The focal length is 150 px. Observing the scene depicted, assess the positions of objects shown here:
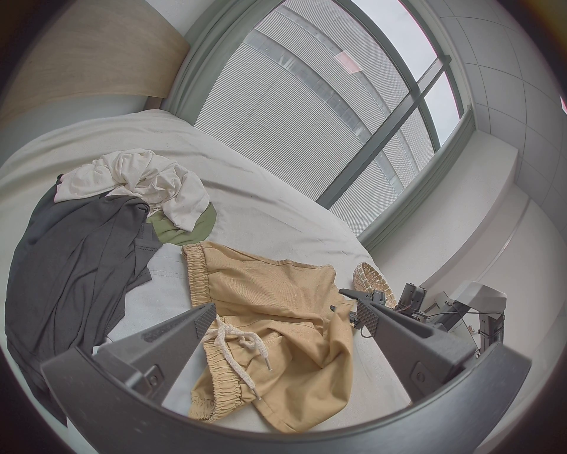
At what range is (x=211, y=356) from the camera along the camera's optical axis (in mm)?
128

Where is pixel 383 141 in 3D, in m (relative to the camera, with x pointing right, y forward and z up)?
(0.936, 1.148, 0.799)

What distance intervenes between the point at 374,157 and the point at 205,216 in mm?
1532

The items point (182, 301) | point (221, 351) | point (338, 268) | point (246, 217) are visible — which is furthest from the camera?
point (338, 268)

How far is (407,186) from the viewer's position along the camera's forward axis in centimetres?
151.0

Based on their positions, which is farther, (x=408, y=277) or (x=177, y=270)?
(x=408, y=277)

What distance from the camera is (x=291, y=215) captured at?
2.327 ft

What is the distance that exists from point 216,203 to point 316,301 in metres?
0.384

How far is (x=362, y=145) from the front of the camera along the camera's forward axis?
4.260 feet

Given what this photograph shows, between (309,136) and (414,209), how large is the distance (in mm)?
1665

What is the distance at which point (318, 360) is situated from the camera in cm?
18.3

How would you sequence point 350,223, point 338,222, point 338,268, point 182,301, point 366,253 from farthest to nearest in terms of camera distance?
point 350,223
point 338,222
point 366,253
point 338,268
point 182,301

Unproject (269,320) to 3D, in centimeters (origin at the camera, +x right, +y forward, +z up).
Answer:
(-1.9, 20.1, -13.6)

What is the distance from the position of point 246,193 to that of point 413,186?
190.2cm

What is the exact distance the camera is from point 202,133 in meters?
0.824

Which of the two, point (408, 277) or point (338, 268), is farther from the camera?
point (408, 277)

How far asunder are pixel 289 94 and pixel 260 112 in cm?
26.2

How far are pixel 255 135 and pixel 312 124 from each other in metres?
0.470

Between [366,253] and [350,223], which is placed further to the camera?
[350,223]

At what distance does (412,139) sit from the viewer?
1.202m

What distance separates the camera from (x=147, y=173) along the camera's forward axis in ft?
0.737

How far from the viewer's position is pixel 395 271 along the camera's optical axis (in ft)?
5.350

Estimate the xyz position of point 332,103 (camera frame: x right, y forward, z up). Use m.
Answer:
(0.406, 1.015, 1.013)
